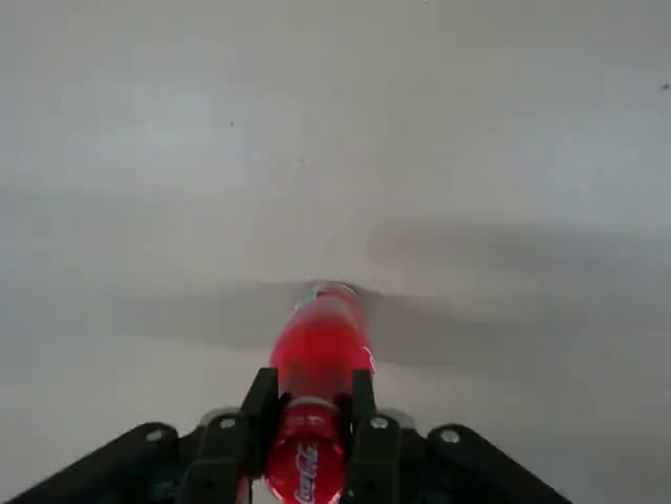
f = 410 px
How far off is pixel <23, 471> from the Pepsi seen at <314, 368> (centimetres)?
34.5
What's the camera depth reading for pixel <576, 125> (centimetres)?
28.0
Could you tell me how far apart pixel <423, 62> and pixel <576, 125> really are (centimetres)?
11.5
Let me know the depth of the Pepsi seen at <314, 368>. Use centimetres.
16.4
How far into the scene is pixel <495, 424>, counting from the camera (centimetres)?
32.1
